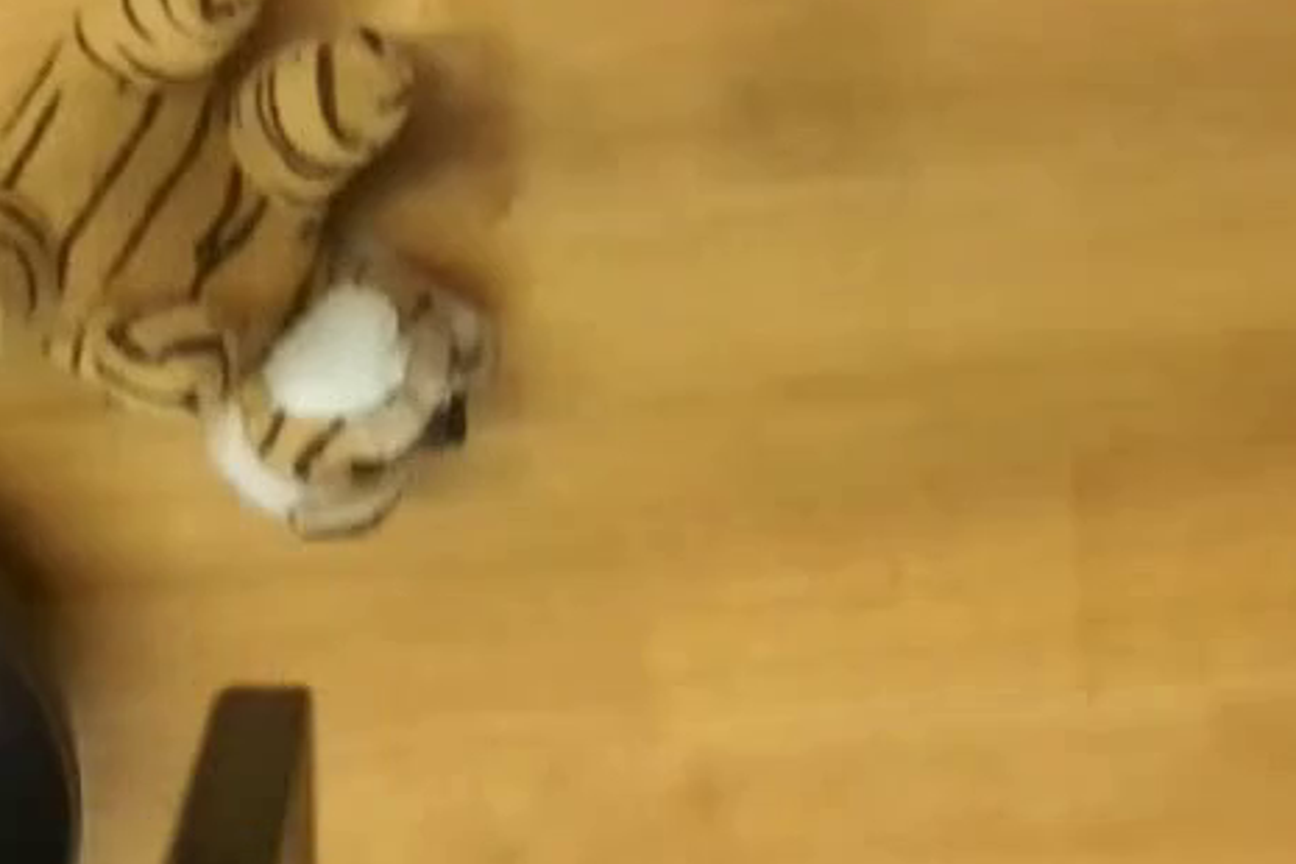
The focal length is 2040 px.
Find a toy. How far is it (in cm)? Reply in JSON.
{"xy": [135, 246], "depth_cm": 42.0}
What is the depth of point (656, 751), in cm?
54.6
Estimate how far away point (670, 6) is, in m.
0.453
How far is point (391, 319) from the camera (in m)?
0.432
